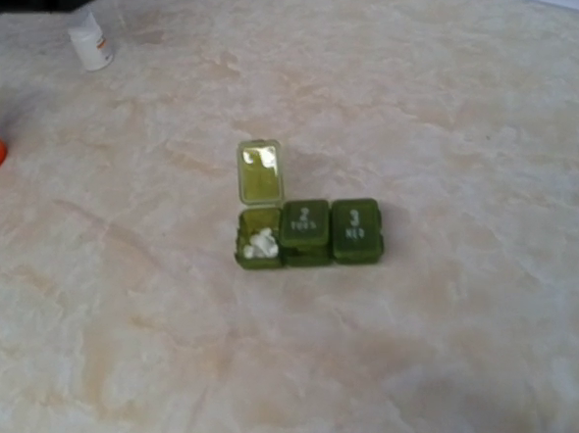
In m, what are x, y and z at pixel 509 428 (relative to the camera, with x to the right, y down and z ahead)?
(0.114, 0.109, 0.234)

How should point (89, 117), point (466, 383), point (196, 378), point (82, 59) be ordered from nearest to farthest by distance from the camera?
point (466, 383), point (196, 378), point (89, 117), point (82, 59)

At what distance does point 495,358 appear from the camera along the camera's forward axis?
25.8 cm

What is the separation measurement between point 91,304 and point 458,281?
236mm

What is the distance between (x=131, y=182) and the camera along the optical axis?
1.256 feet

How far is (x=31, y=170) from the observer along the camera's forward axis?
0.413m

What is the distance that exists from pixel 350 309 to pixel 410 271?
0.144ft

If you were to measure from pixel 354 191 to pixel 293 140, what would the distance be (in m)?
0.071

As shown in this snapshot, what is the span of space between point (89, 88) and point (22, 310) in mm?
248

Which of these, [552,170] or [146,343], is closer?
[146,343]

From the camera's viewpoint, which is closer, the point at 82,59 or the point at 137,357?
the point at 137,357

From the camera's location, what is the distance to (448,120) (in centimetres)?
37.2

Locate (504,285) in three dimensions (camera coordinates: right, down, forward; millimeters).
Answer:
(128, 41, 283)

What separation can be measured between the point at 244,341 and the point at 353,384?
0.068m

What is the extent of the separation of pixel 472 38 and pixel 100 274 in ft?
1.231

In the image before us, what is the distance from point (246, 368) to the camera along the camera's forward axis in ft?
0.909

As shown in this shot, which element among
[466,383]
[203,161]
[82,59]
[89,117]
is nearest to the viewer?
[466,383]

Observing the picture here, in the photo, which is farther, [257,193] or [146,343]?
[257,193]

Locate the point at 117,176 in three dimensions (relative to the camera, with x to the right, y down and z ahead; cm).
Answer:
(-13.8, -3.2, 39.0)

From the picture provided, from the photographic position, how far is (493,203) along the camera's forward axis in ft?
1.051

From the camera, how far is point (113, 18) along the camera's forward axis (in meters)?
0.563

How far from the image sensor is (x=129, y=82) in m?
0.468

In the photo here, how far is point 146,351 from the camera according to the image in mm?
292
